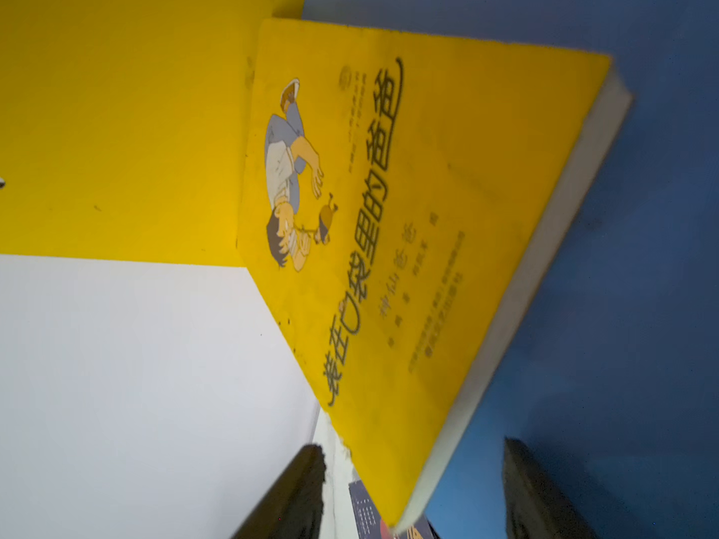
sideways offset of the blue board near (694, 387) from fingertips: right by 5.8 centimetres
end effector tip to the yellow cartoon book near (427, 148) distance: 8.3 centimetres
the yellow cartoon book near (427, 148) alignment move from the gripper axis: right by 0.7 centimetres, up by 7.1 centimetres
